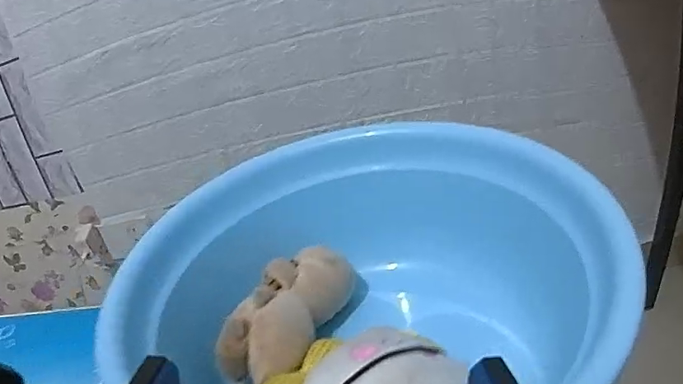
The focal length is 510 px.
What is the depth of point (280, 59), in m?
0.715
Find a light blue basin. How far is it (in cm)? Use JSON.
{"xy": [478, 240], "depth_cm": 29.7}
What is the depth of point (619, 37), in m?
0.654
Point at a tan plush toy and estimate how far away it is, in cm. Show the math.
Location: (268, 336)
Edges: (252, 292), (313, 338)
Span in pixels = √((313 - 252)² + (338 - 292)²) = 76 px
Real span ≈ 4.2 cm
Distance from the camera = focal length · real span / span in pixels = 510 · 4.2 / 76 = 28.2 cm
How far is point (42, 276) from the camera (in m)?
1.000
